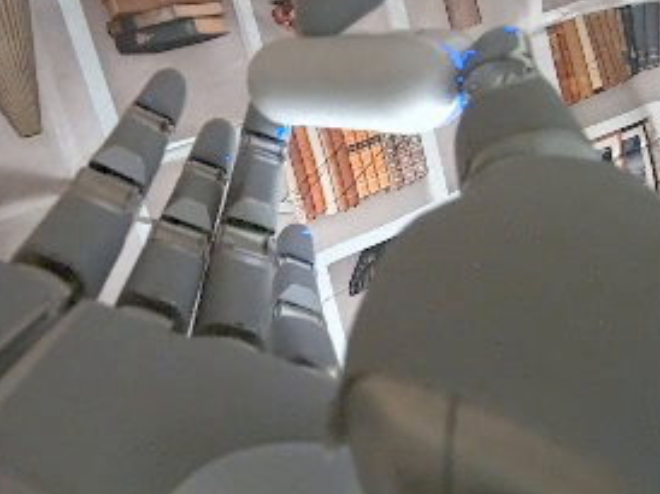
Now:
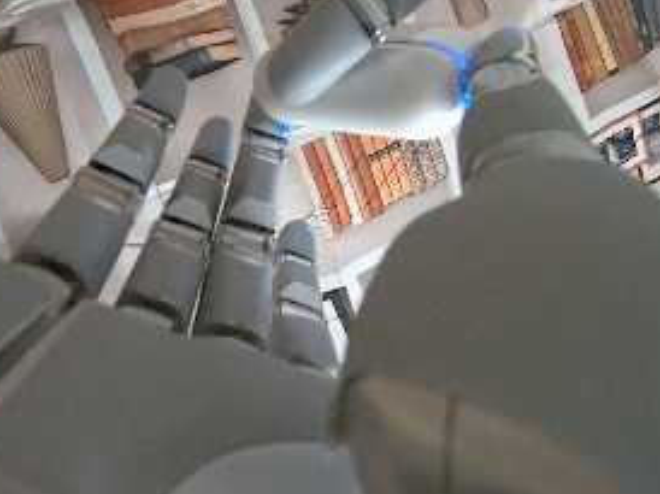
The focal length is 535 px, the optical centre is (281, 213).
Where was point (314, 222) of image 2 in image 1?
[288, 207]
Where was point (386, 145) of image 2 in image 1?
[367, 138]
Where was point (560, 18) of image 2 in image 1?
[551, 30]
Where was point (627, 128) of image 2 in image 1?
[607, 148]
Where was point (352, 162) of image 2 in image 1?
[331, 152]
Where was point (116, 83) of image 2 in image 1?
[97, 43]
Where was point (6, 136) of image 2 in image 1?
out of view
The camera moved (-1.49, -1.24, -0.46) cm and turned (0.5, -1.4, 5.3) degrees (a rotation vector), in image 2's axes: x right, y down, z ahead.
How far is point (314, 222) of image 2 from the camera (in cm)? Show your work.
Same point in image 1: (288, 207)
Lens distortion: small
Corrected for the turn = (288, 207) rotated by (-0.5, 1.4, -5.3) degrees = (301, 210)
Shift in x = 301 − 314 = -13 px
Pixels from centre = 301 − 281 = 20 px
Depth = (focal length × move right − pixels from centre × move ahead) ÷ shift = (535 × (-1.49) − 20 × (-0.46)) ÷ (-13) = (-797.15 − (-9.2)) ÷ (-13) = -787.95 ÷ (-13) = 60.6 cm
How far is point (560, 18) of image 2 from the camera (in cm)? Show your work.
Same point in image 1: (551, 30)
Lens distortion: small, but non-square pixels can throw off triangulation
Depth by eye ≈ 71.3 cm
